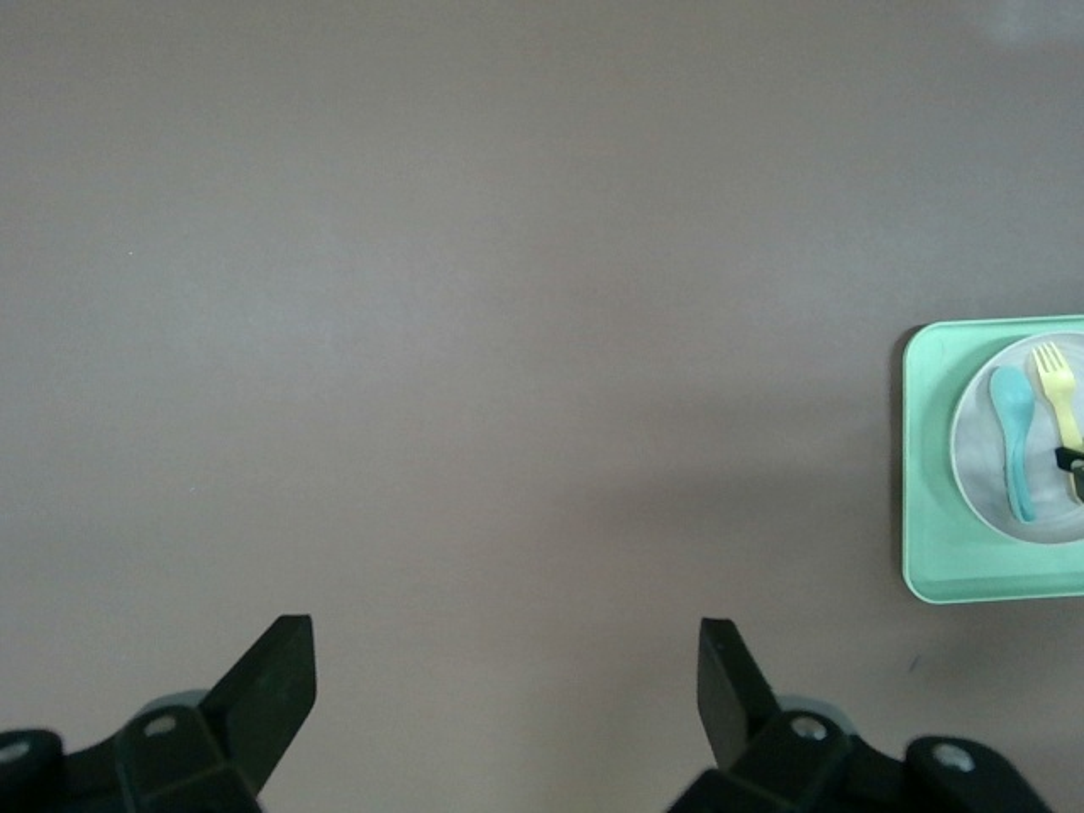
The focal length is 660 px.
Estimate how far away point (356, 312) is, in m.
0.59
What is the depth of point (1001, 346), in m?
0.59
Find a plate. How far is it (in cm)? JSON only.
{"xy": [978, 464], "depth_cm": 59.9}
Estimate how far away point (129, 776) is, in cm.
9.4
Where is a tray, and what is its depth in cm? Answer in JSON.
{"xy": [922, 510], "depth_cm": 61.0}
